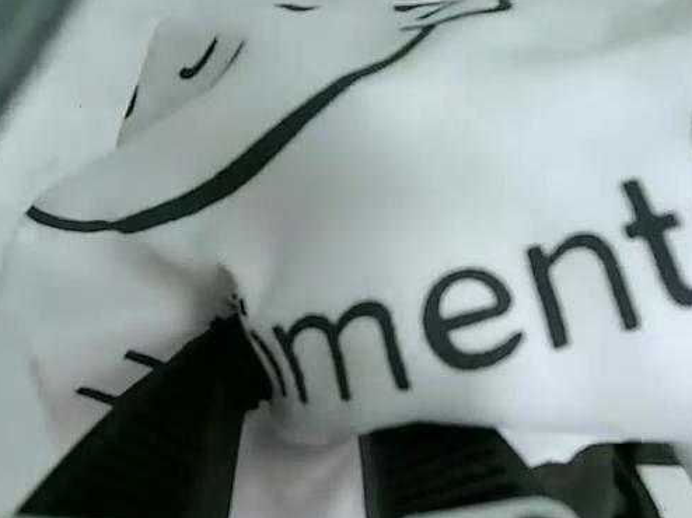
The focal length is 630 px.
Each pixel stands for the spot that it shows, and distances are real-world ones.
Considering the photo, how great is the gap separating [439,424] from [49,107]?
0.949ft

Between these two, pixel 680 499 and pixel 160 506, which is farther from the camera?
pixel 680 499

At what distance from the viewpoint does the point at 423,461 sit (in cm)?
10.0

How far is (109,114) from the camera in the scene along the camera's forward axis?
310 millimetres

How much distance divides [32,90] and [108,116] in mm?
49

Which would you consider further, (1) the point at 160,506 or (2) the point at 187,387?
(2) the point at 187,387

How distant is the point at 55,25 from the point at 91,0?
0.078 feet

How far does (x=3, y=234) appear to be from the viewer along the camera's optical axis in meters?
0.312

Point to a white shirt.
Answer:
(440, 186)

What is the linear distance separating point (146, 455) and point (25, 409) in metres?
0.234

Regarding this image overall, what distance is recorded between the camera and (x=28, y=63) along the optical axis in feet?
1.075

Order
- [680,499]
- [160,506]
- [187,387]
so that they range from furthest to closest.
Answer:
[680,499]
[187,387]
[160,506]

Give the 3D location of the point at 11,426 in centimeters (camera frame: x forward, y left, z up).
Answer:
(29.6, 15.7, -7.8)

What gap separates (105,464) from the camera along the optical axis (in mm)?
94

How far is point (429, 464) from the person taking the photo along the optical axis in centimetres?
10.0

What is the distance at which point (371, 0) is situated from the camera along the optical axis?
291 mm

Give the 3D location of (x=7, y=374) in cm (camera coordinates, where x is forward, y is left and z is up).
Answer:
(30.1, 16.2, -5.5)

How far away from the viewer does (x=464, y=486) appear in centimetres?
9.4
